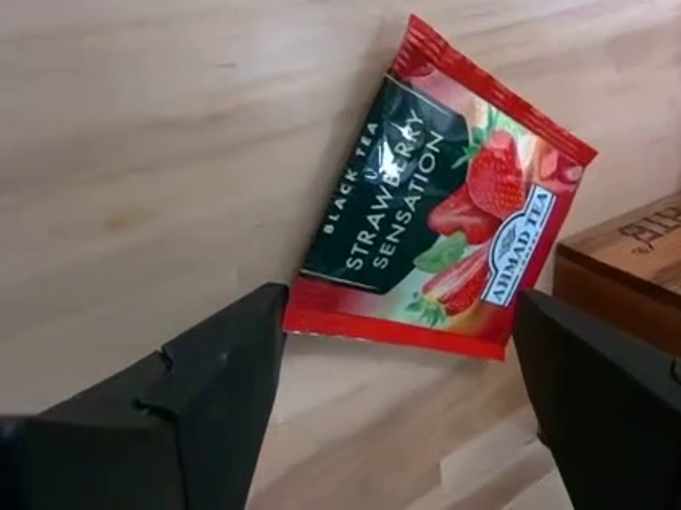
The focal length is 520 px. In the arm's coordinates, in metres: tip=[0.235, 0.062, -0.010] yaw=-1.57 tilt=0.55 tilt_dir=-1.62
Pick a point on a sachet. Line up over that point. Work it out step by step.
Sachet: at (441, 194)
Spot straight below the gripper: (408, 315)
Gap right in the picture ≈ 0.002 m
Gap up in the picture ≈ 0.028 m
Picture right, in the arm's axes = (cos(yaw), sin(yaw)) = (cos(-1.57), sin(-1.57)) = (0.001, -1.000)
Picture up, in the arm's axes = (-sin(yaw), cos(yaw)) = (1.000, 0.001)
Move = gap right · picture right + gap up · picture up = 0.002 · (0.001, -1.000) + 0.028 · (1.000, 0.001) = (0.028, -0.002) m
Goal = tip + move = (0.235, 0.062) + (0.028, -0.002) = (0.263, 0.060) m
Length of the move = √(0.028² + (-0.002)²) = 0.028 m
Lined up before moving (within 0.02 m)? 0.028 ≥ 0.02, so no
